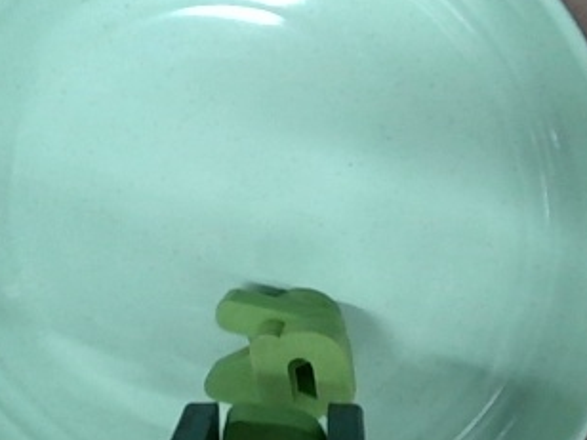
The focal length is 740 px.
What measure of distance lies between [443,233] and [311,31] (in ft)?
0.20

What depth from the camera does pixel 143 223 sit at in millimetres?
199

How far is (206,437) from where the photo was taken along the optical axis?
149mm

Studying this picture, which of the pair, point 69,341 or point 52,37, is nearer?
point 52,37

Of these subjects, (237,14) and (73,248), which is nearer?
(237,14)

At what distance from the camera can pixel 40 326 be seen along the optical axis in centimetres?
21.3

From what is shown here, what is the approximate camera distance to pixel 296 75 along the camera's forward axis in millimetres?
181

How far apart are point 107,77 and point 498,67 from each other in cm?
9.7

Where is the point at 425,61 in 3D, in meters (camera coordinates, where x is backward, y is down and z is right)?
(-0.174, -0.038, 0.032)

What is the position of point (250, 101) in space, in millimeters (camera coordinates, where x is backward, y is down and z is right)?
(-185, -30, -11)

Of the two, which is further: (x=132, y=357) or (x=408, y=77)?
(x=132, y=357)

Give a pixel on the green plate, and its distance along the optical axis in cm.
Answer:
(46, 109), 19.3 cm

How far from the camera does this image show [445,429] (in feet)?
0.66

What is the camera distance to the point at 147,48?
18.5 cm

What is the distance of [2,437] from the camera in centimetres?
21.6

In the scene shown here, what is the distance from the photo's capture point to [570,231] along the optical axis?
0.565 feet

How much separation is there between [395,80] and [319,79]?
1.9 centimetres
